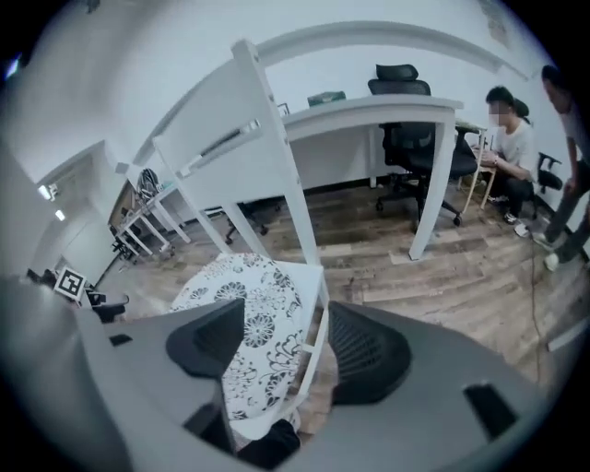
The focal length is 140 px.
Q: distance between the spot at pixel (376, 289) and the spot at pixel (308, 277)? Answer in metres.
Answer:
Straight line: 0.529 m.
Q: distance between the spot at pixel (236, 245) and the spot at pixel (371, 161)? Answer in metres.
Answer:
Straight line: 1.521 m.
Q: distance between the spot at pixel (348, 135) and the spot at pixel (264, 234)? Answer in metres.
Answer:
Straight line: 1.180 m.
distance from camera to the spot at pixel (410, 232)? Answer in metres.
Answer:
Looks like 0.783 m.
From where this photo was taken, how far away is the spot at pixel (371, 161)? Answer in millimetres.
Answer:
The camera is 1162 mm from the spot at pixel (371, 161).
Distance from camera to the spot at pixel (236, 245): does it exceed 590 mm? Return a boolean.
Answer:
true
